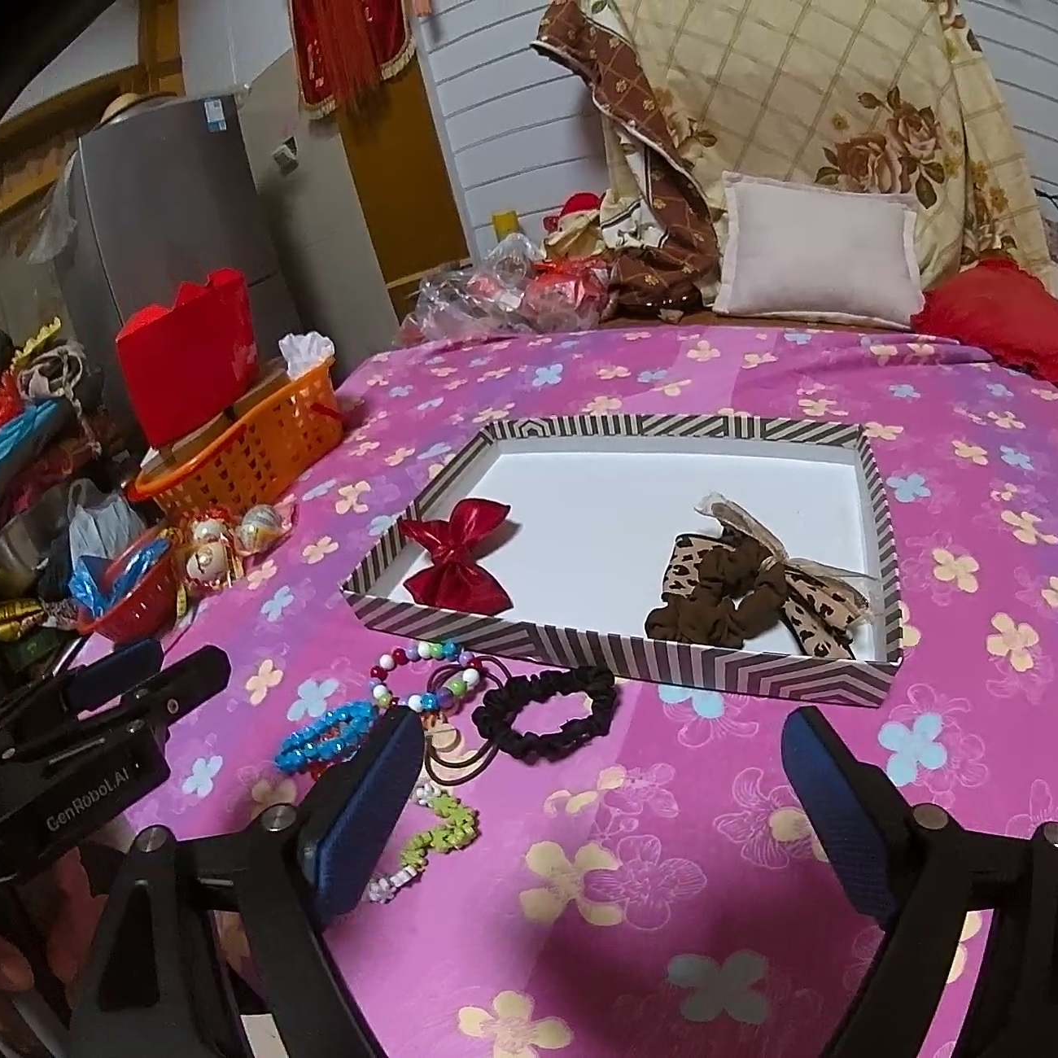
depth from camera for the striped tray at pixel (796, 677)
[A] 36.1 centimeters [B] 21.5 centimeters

B

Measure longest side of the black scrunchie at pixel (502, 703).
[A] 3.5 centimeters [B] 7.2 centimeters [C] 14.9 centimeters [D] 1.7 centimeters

B

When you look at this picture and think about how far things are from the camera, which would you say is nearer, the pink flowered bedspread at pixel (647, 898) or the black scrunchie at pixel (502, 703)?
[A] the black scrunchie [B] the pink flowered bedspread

B

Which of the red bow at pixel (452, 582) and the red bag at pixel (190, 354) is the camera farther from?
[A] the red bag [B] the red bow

A

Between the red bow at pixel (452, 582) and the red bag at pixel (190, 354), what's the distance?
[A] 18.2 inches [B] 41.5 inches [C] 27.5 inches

A

